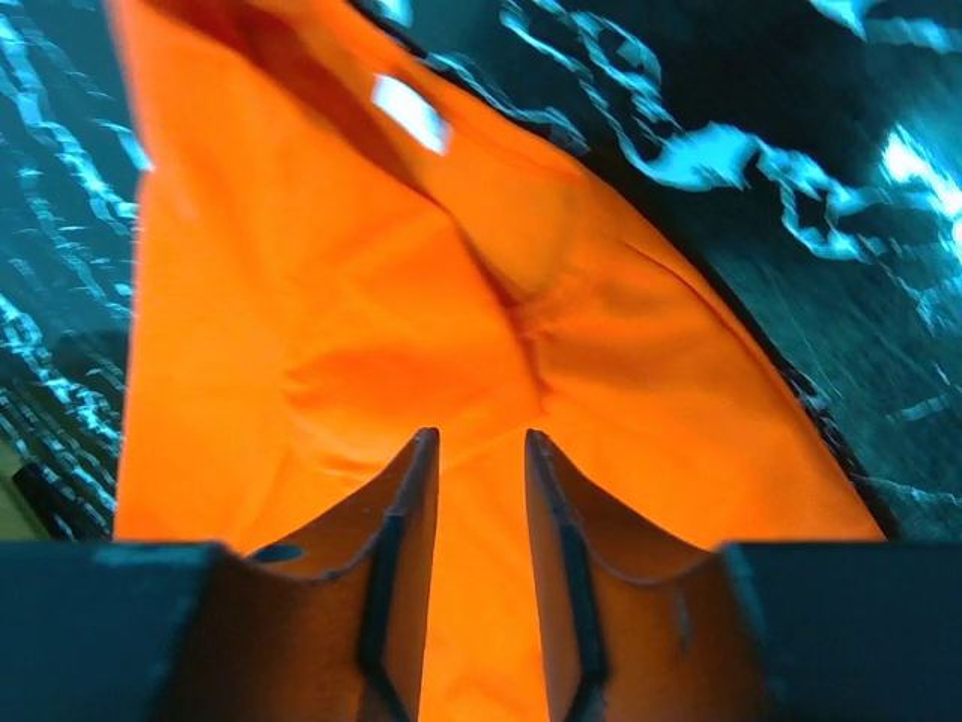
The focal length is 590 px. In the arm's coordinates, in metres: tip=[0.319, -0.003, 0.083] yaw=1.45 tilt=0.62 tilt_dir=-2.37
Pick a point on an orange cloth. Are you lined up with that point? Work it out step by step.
Orange cloth: pixel (352, 286)
Where the gripper would land if lowered vertically: (577, 341)
Error right in the picture: about -0.094 m
Error up in the picture: about 0.005 m
Picture right, in the arm's axes = (cos(yaw), sin(yaw)) = (cos(1.45), sin(1.45)) = (0.121, 0.993)
Picture up, in the arm's axes = (-sin(yaw), cos(yaw)) = (-0.993, 0.121)
Move = error right * picture right + error up * picture up = -0.094 * (0.121, 0.993) + 0.005 * (-0.993, 0.121) = (-0.016, -0.093) m
Target = tip + move = (0.319, -0.003) + (-0.016, -0.093) = (0.303, -0.096) m
Length of the move = sqrt((-0.016)^2 + (-0.093)^2) = 0.094 m
Lined up (within 0.02 m)? 0.094 >= 0.02, so no
